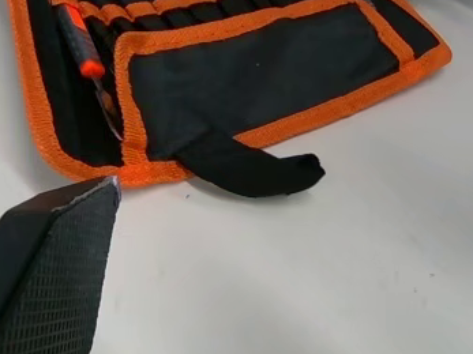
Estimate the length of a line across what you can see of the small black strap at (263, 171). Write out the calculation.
Actual span ≈ 5.4 cm
Endpoints: (179, 151), (314, 184)
Apparent span = √((314 - 179)² + (184 - 151)²) = 139 px
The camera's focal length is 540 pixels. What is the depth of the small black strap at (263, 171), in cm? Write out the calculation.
Depth = focal length × actual span / apparent span = 540 × 5.4 / 139 = 21.0 cm
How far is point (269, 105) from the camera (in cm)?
23.3
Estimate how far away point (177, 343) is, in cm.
16.3
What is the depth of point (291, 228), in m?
0.20
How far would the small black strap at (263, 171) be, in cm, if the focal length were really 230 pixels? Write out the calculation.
Depth = focal length × actual span / apparent span = 230 × 5.4 / 139 = 8.9 cm
